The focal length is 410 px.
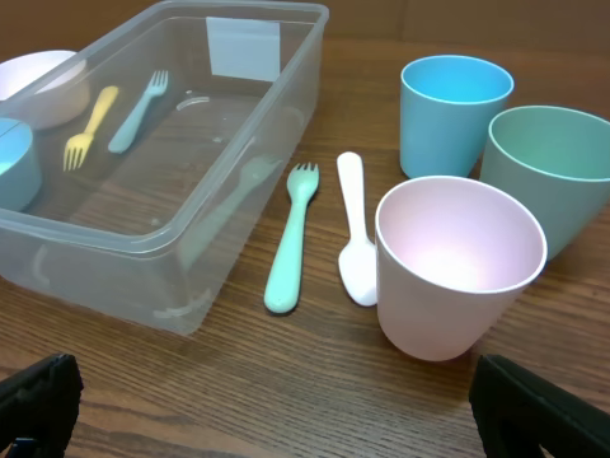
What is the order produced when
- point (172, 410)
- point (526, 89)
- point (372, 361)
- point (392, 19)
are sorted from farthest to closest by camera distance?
point (392, 19) > point (526, 89) > point (372, 361) > point (172, 410)

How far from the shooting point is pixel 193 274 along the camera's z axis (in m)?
0.222

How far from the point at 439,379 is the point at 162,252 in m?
0.165

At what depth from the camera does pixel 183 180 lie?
0.365 meters

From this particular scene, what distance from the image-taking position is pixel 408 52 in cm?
53.9

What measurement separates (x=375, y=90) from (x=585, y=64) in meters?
0.249

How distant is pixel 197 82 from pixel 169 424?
37.3 centimetres

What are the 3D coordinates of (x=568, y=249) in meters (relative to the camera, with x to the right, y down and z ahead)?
(0.182, 0.015, 0.301)

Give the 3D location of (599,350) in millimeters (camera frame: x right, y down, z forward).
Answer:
(166, 69, 247)

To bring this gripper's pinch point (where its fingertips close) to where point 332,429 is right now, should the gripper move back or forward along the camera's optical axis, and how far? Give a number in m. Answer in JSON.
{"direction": "forward", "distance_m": 0.121}

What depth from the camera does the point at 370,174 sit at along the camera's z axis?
1.193 feet

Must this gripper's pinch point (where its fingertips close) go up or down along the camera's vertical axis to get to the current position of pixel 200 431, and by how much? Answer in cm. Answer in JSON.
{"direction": "down", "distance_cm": 7.3}

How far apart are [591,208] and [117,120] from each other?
375 millimetres

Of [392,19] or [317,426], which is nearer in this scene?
[317,426]

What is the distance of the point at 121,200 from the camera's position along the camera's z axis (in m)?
0.347

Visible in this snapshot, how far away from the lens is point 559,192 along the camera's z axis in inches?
9.15

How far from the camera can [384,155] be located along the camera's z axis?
38.3cm

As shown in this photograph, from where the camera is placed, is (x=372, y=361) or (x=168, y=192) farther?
(x=168, y=192)

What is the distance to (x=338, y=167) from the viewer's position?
0.365 meters

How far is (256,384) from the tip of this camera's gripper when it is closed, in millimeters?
150

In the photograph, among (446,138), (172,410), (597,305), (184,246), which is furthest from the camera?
(446,138)

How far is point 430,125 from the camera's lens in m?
0.302

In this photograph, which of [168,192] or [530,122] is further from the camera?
[168,192]

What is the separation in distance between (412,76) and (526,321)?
0.633 feet

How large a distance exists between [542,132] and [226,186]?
0.672 feet

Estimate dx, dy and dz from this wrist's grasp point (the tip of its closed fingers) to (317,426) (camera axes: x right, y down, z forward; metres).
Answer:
(0.014, 0.069, 0.122)

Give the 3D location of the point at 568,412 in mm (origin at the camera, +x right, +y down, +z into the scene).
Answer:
(42, 30, 70)
